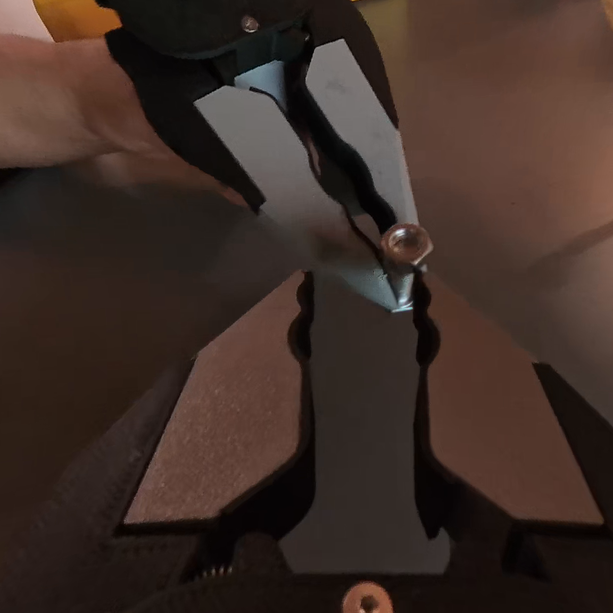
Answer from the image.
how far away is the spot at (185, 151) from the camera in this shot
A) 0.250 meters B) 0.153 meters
B)
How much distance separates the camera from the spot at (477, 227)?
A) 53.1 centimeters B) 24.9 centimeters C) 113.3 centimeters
B)
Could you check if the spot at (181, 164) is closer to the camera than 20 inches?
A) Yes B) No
A)
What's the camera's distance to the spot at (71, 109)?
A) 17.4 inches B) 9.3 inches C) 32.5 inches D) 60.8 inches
B)
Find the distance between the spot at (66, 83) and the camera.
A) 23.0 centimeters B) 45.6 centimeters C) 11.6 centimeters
A)
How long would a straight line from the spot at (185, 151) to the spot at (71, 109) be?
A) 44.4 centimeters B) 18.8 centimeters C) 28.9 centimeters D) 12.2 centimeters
D)
